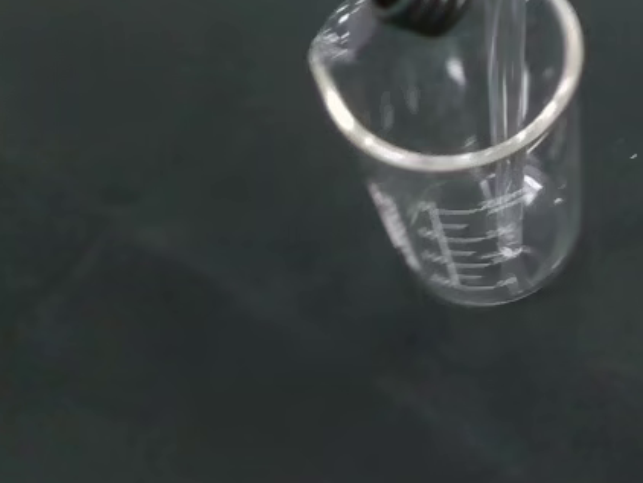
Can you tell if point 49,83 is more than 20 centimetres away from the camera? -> yes
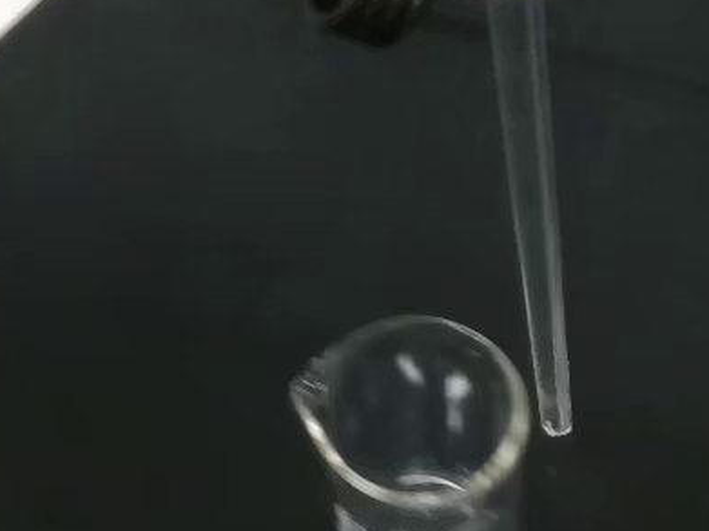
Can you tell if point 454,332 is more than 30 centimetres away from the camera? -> yes
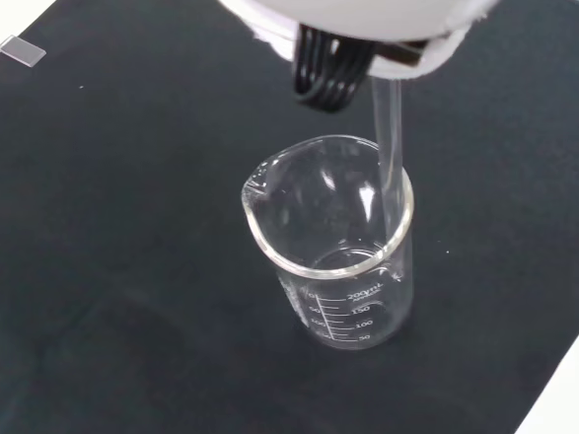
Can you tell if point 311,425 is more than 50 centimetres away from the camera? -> no
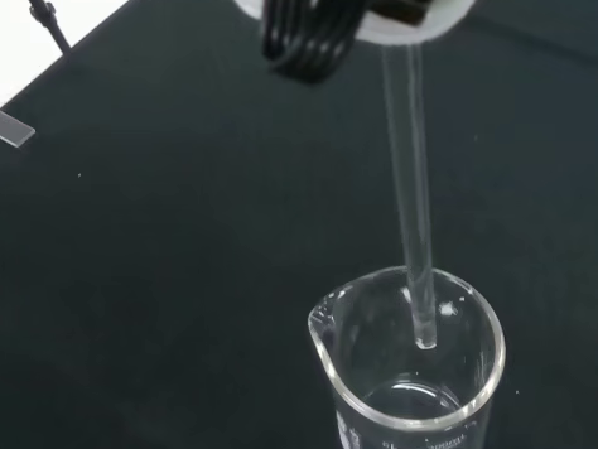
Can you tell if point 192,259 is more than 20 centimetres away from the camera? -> yes
